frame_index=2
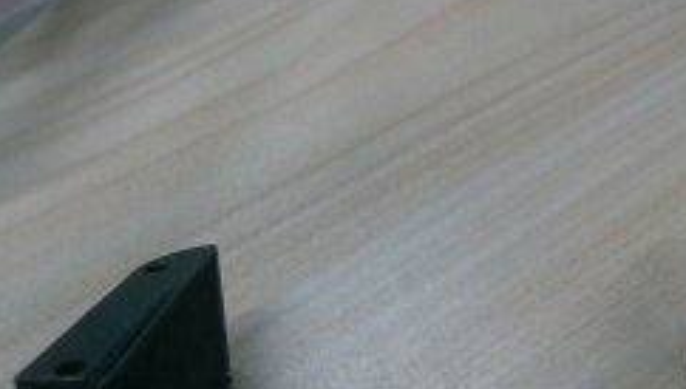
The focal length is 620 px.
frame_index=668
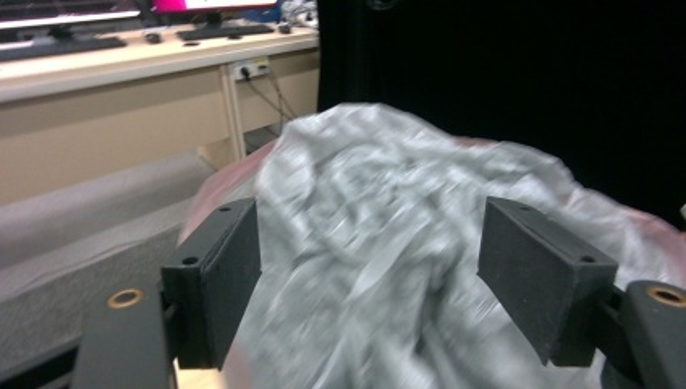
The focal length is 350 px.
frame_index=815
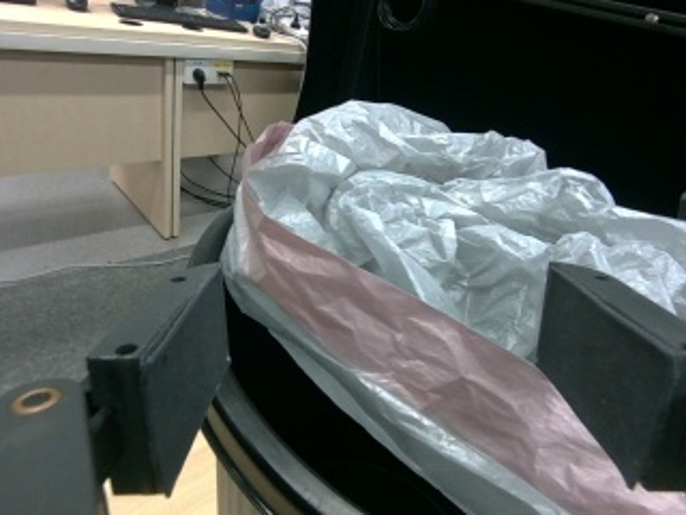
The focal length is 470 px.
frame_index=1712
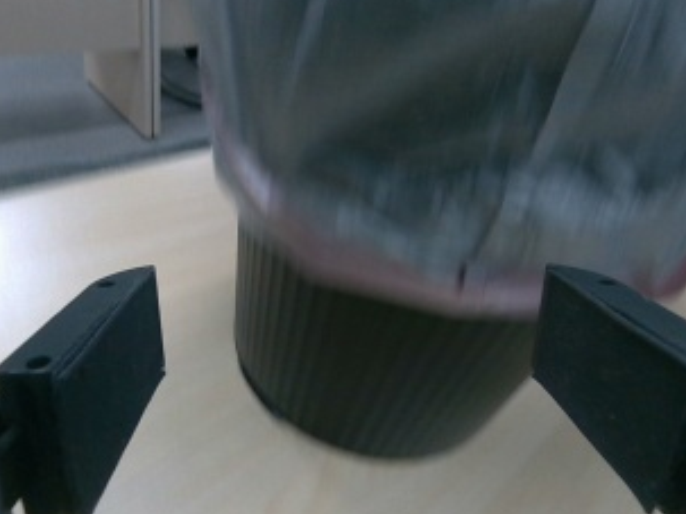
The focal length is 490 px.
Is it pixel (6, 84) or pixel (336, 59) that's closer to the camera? pixel (336, 59)
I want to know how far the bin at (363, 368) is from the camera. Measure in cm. about 23.7 centimetres
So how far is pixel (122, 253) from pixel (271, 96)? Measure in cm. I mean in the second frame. about 97.0 centimetres
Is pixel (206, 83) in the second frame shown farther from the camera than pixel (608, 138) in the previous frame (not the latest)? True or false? true
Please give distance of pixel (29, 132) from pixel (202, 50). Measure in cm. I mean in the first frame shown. about 4.2 centimetres
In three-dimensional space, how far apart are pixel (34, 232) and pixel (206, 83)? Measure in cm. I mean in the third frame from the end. about 105.1 centimetres
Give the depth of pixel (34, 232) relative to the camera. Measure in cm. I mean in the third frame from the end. about 159.1 centimetres
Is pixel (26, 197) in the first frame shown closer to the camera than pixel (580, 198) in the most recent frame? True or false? true
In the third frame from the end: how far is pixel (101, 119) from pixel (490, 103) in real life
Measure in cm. about 139.8 centimetres
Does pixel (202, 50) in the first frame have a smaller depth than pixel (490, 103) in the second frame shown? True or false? true
